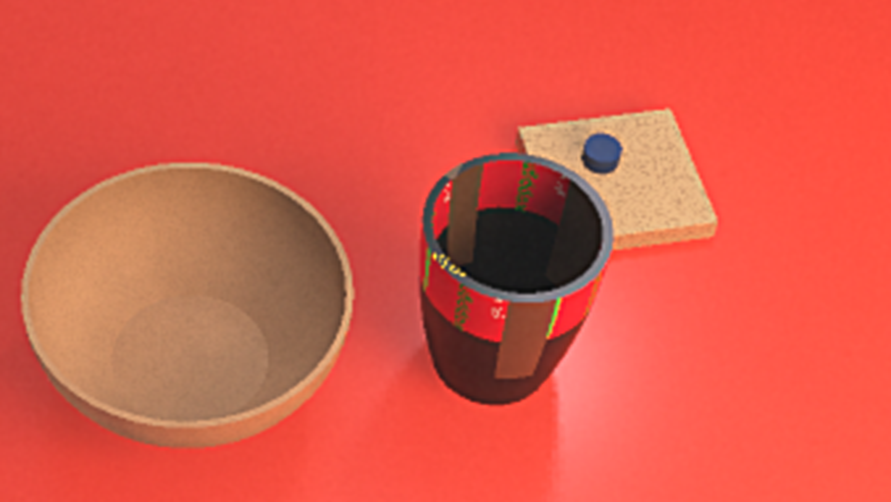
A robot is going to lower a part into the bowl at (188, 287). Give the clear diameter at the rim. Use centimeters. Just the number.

13.0

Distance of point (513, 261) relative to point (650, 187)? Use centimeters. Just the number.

9.7

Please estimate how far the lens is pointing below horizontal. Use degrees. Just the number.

51

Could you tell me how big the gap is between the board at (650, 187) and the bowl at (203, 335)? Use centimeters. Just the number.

11.7

